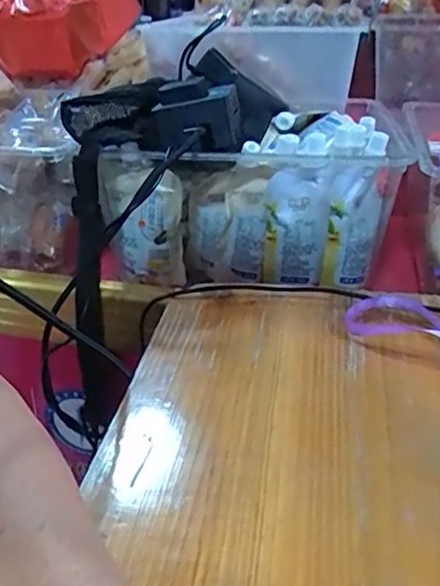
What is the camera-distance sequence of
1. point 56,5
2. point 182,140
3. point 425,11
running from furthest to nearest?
point 425,11 > point 56,5 > point 182,140

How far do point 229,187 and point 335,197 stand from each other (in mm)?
99

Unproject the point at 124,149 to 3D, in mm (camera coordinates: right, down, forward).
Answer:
(-86, -128, 519)

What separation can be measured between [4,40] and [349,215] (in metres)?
0.558

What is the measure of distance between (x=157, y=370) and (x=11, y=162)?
0.280m

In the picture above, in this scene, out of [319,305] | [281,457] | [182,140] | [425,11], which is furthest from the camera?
[425,11]

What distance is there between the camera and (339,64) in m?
0.767

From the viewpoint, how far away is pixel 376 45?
73.2cm

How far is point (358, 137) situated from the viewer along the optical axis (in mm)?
561

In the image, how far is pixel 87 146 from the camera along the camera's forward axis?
508mm

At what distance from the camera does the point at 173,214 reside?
0.547m

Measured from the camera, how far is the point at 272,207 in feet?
1.758

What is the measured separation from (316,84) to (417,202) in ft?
0.740

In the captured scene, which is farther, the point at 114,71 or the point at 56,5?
the point at 114,71

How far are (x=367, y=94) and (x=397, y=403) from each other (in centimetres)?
52.7

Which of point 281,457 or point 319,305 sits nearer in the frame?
point 281,457

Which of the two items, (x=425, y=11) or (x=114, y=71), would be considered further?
(x=425, y=11)

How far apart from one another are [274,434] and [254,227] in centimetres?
25.9

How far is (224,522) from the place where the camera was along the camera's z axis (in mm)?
280

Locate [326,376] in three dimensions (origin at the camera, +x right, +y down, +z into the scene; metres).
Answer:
(0.069, 0.053, 0.381)

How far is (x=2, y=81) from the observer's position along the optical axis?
2.702ft

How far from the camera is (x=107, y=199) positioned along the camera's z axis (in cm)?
56.4

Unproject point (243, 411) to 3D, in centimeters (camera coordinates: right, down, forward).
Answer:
(1.4, 7.1, 35.1)
